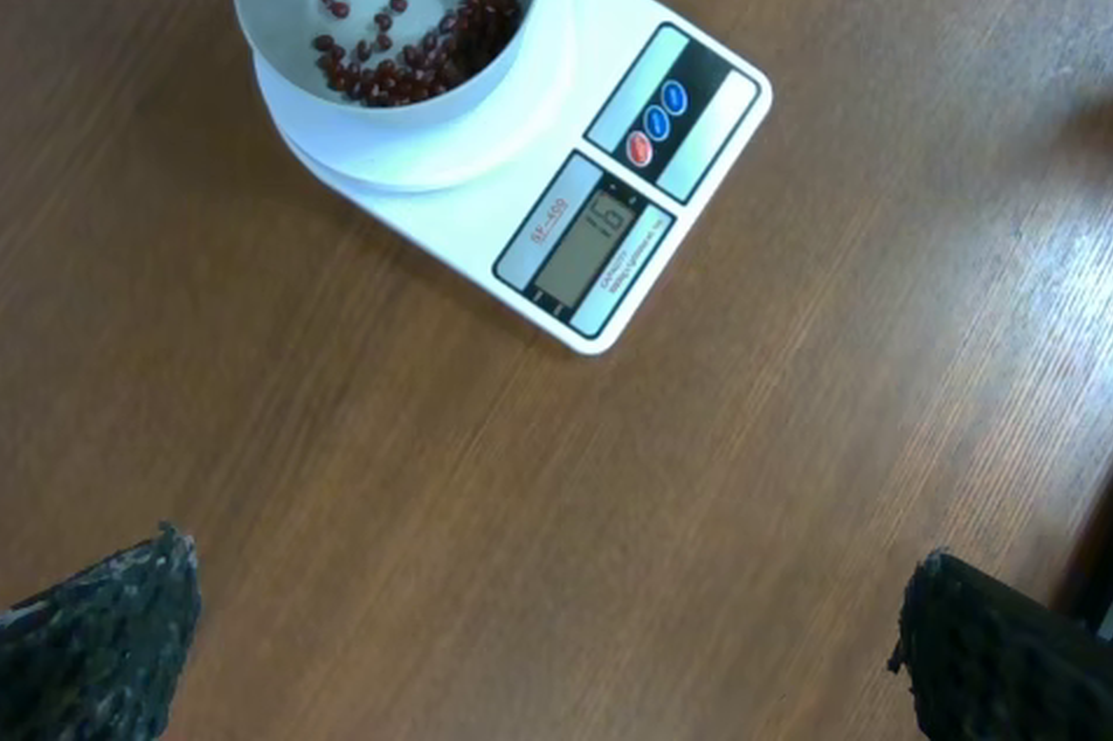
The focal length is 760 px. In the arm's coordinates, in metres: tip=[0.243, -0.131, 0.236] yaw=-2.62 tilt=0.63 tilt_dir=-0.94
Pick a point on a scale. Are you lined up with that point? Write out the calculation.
Scale: pixel (564, 181)
Going straight down, the gripper lands at: (603, 490)
Gap right in the image ≈ -0.016 m
Gap up in the image ≈ 0.135 m
Image right, in the arm's axes = (cos(yaw), sin(yaw)) = (cos(-2.62), sin(-2.62)) = (-0.867, -0.498)
Image up, in the arm's axes = (-sin(yaw), cos(yaw)) = (0.498, -0.867)
Move = gap right × image right + gap up × image up = -0.016 × (-0.867, -0.498) + 0.135 × (0.498, -0.867) = (0.081, -0.109) m
Goal = tip + move = (0.243, -0.131) + (0.081, -0.109) = (0.324, -0.240) m
Length of the move = √(0.081² + (-0.109)²) = 0.136 m
Lined up (within 0.02 m)? 0.136 ≥ 0.02, so no
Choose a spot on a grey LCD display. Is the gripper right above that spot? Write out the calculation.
Grey LCD display: pixel (599, 227)
Going straight down, the gripper lands at: (603, 490)
Gap right in the image ≈ 0.000 m
Gap up in the image ≈ 0.114 m
Image right, in the arm's axes = (cos(yaw), sin(yaw)) = (cos(-2.62), sin(-2.62)) = (-0.867, -0.498)
Image up, in the arm's axes = (-sin(yaw), cos(yaw)) = (0.498, -0.867)
Move = gap right × image right + gap up × image up = 0.000 × (-0.867, -0.498) + 0.114 × (0.498, -0.867) = (0.057, -0.099) m
Goal = tip + move = (0.243, -0.131) + (0.057, -0.099) = (0.300, -0.230) m
Length of the move = √(0.057² + (-0.099)²) = 0.114 m
Lined up (within 0.02 m)? 0.114 ≥ 0.02, so no
